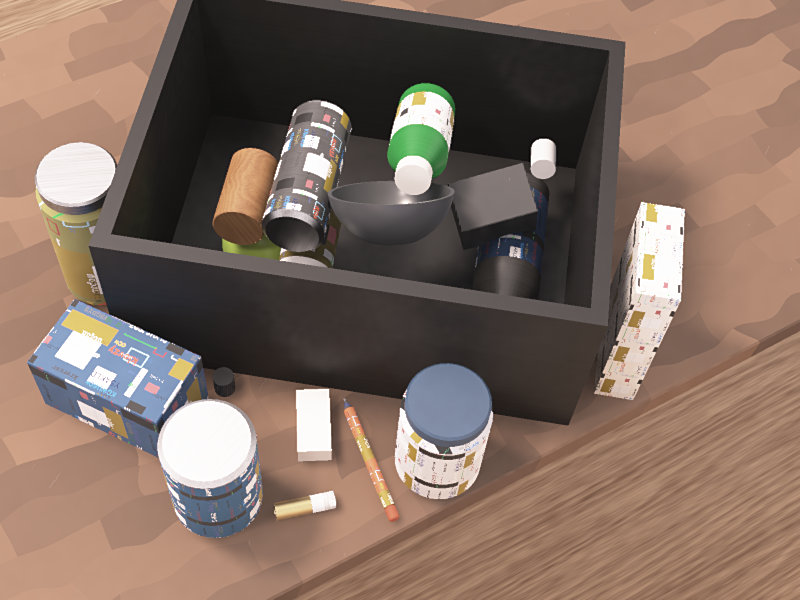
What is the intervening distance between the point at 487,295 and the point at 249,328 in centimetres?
20.7

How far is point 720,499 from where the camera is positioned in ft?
6.441

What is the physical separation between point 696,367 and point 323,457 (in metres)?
0.350

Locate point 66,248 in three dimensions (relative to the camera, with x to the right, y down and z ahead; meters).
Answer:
(-0.282, -0.043, 0.983)

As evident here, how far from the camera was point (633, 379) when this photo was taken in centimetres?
100.6

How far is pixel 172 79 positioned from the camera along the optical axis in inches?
39.71

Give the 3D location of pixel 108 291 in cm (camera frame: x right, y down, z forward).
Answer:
(-23.6, -0.7, 94.4)

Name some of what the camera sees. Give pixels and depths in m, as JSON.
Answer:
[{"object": "box", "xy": [641, 300], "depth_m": 0.904}, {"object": "can", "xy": [307, 176], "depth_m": 0.960}]

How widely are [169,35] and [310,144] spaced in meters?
0.162

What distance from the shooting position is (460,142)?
116.3 cm

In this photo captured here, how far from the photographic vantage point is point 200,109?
113.0 cm

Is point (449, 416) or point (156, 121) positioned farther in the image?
point (156, 121)

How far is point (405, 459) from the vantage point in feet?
3.086

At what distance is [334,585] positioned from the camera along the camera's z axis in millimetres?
1850

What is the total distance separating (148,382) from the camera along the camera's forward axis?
937 millimetres

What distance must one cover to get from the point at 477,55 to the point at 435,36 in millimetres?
43

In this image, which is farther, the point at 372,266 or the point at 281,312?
the point at 372,266

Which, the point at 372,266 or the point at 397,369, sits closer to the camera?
the point at 397,369
